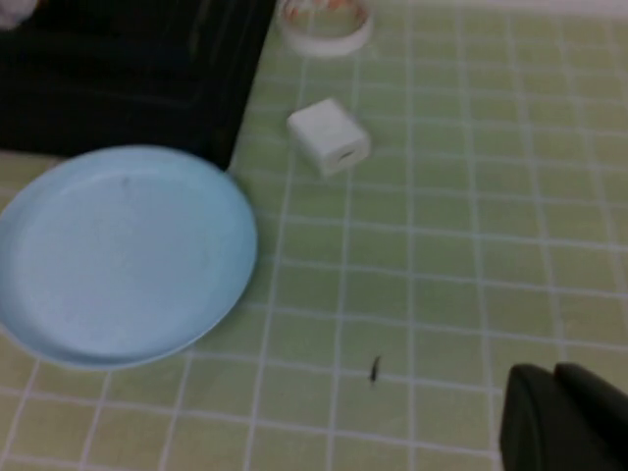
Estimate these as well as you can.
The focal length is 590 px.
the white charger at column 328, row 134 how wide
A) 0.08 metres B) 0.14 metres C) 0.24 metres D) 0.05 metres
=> D) 0.05 metres
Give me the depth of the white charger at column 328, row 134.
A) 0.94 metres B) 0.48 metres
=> B) 0.48 metres
